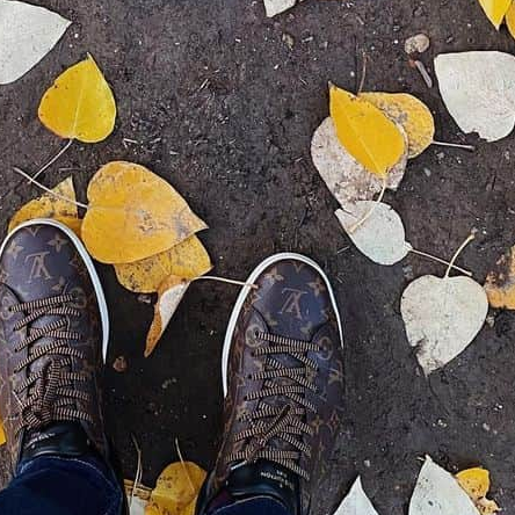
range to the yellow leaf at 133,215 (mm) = 978
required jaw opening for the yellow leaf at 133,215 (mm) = 82
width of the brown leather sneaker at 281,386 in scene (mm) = 95
